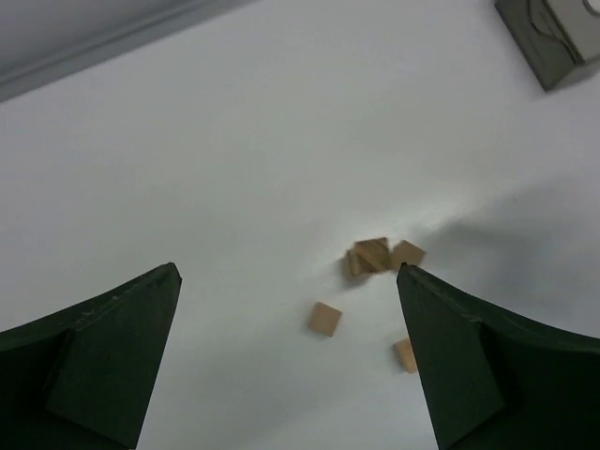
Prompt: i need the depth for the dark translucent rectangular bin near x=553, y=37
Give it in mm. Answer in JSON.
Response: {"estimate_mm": 485}

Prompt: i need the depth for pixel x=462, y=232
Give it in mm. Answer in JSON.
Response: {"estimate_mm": 441}

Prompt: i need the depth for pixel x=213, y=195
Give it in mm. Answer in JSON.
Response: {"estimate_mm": 460}

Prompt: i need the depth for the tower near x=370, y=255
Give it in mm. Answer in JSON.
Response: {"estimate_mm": 351}

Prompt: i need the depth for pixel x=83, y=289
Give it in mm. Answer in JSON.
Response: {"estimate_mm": 442}

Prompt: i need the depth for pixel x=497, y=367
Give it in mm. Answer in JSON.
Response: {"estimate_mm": 73}

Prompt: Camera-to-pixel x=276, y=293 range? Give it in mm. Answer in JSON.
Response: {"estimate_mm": 434}

